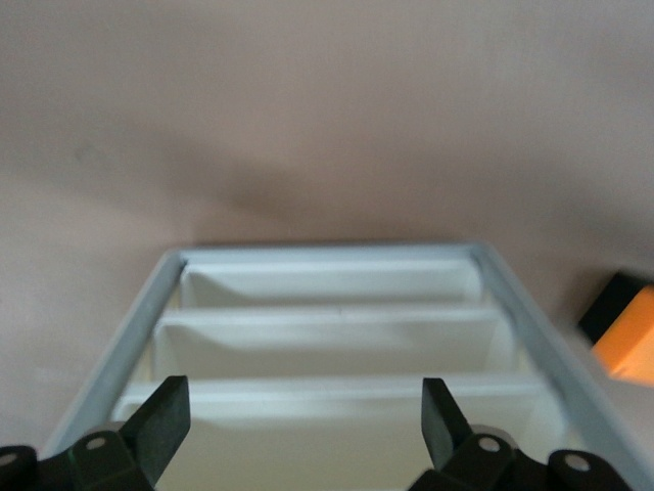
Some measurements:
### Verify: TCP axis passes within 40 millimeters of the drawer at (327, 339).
Yes.

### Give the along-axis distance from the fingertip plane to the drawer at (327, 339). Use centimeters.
13.1 centimeters.

